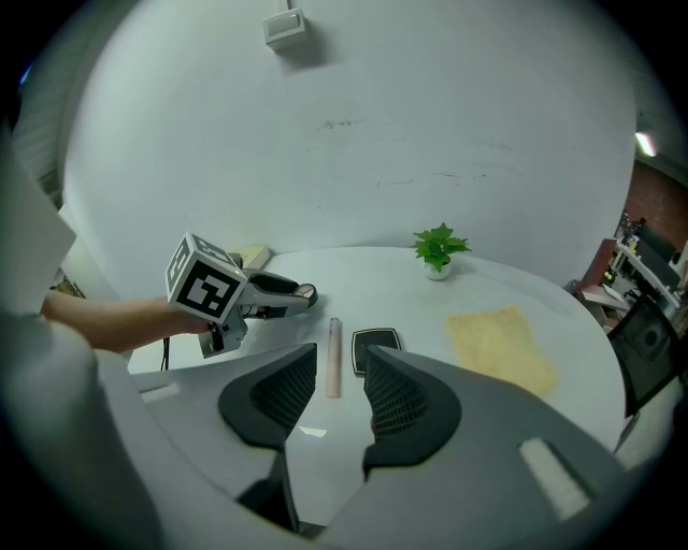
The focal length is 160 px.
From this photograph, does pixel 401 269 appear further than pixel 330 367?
Yes

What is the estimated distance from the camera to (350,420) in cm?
15.6

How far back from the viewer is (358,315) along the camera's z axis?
0.282m

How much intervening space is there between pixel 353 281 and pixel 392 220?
0.208m

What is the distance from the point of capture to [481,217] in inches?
15.26

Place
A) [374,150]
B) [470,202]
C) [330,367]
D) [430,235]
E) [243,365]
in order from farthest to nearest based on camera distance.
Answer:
1. [470,202]
2. [374,150]
3. [430,235]
4. [330,367]
5. [243,365]

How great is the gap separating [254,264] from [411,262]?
413 millimetres

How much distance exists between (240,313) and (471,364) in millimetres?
320

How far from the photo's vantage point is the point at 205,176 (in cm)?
35.2

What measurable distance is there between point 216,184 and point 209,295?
16.80 inches

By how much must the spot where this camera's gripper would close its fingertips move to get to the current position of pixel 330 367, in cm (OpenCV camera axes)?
(-1.3, 8.1, 9.8)

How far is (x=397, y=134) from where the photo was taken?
0.964 ft

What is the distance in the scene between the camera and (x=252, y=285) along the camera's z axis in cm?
22.1

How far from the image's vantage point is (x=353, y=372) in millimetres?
205

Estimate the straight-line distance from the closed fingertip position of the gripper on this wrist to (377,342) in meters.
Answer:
0.132

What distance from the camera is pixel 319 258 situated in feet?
1.477

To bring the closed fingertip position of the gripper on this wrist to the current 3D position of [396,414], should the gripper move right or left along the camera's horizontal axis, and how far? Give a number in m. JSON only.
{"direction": "right", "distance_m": 0.032}

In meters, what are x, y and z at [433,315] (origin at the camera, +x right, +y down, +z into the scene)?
(0.152, 0.076, 0.254)

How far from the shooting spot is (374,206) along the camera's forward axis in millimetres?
403

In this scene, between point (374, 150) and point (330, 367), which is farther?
point (374, 150)

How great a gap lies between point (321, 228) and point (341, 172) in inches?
6.24

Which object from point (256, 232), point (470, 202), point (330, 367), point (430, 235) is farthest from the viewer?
point (256, 232)

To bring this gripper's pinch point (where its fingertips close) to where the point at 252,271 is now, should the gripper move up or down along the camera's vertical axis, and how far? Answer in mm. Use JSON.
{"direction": "up", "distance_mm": 53}

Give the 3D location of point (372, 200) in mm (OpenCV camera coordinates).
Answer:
(71, -181, 394)

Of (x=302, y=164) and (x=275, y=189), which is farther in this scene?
(x=275, y=189)

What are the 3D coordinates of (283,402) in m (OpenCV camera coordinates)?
(-0.031, 0.065, 0.065)

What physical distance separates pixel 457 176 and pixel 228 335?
573mm
